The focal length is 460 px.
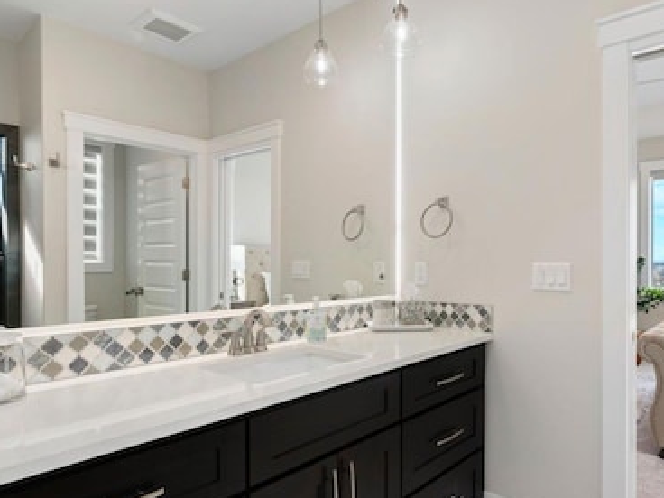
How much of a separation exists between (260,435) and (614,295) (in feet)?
4.51

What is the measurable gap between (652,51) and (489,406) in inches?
64.3

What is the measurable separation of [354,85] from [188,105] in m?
0.94

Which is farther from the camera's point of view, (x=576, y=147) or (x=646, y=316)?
(x=646, y=316)

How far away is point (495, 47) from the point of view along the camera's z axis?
2.05 metres

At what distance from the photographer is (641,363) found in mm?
4835

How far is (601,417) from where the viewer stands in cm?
166

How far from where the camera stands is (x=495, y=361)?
2027mm

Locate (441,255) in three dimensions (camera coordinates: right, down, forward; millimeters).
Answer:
(569, 33, 2255)

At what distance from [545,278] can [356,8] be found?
1.66 m

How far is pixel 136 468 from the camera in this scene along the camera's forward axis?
3.26 ft

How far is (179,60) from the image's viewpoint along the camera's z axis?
1725 mm

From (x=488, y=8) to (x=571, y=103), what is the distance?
0.66 metres

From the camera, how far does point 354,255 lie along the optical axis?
2.33m

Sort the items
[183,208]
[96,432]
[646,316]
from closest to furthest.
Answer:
[96,432], [183,208], [646,316]

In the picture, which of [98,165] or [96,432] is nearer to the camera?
[96,432]

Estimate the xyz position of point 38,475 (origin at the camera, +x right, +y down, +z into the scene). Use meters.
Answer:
(-0.50, 0.40, 0.88)

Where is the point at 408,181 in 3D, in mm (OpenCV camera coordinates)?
(426, -355, 2389)

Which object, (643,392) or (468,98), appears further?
(643,392)

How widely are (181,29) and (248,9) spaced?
1.12 feet

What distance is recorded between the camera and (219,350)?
175cm

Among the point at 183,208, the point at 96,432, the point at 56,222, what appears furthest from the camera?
the point at 183,208

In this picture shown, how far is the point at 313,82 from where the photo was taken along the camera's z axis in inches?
83.4
